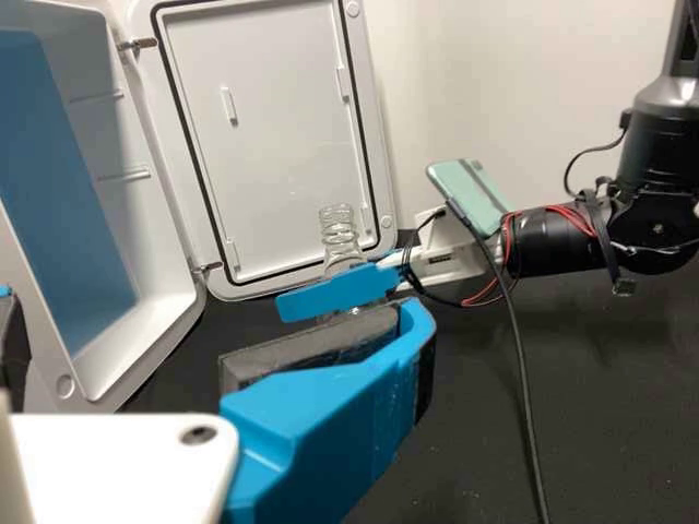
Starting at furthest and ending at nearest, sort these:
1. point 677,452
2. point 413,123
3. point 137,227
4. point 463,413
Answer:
point 413,123 > point 137,227 > point 463,413 > point 677,452

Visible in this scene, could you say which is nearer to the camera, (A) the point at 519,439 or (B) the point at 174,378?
(A) the point at 519,439

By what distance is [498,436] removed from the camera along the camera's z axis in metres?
0.34

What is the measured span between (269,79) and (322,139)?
0.303 feet

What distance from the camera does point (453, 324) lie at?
0.49 meters

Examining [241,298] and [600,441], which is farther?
[241,298]

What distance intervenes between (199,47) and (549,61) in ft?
1.43

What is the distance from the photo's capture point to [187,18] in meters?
0.53

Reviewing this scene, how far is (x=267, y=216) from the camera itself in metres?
0.61

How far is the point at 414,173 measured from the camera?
742mm

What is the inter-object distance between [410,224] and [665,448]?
19.87 inches

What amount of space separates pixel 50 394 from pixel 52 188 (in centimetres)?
23.0

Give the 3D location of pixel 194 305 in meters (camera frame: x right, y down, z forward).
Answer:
(-0.185, 0.050, 0.598)

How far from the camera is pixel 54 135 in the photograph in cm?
51.7

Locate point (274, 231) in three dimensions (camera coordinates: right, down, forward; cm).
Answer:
(-9.2, -4.1, 62.2)

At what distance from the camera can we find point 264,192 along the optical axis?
60.5 cm

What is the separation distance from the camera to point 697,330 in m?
0.42

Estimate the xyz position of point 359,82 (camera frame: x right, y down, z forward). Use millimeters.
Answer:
(16, -223, 601)

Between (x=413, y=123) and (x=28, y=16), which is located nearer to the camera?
(x=28, y=16)

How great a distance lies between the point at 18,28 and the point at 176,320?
0.34 m

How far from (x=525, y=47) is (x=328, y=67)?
0.26 metres

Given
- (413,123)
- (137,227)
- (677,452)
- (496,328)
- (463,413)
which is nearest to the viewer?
(677,452)

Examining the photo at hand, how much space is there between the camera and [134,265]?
598 millimetres
